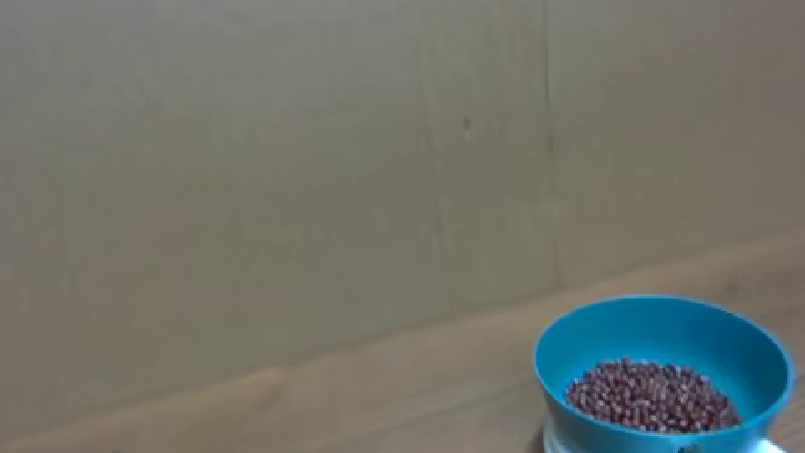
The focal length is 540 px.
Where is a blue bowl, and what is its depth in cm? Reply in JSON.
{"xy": [663, 328], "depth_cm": 45.2}
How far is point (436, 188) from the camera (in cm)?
62.2
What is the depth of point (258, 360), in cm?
65.5
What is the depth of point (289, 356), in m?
0.663
